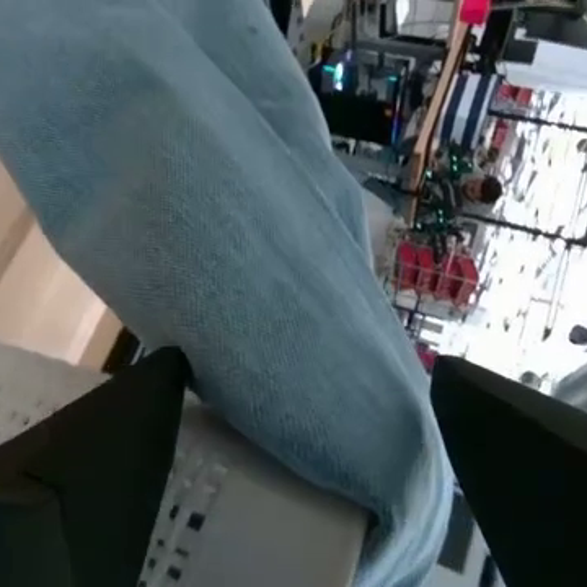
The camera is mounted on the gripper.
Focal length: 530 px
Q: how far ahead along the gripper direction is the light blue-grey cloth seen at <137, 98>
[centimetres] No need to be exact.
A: In the pointing direction, the distance still to close between the jaws and the light blue-grey cloth seen at <137, 98> is 4 cm.
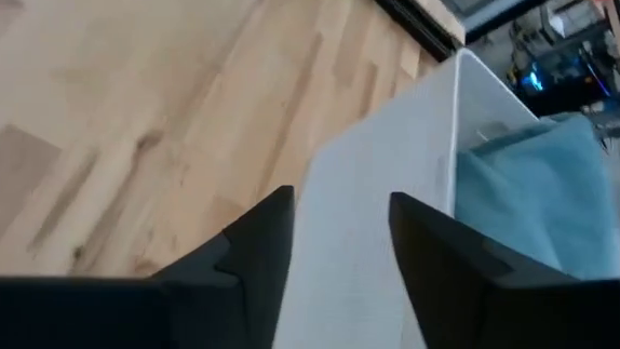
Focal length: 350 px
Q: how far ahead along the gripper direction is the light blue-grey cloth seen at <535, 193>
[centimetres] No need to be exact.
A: In the pointing direction, the distance still to close between the jaws and the light blue-grey cloth seen at <535, 193> is 18 cm.
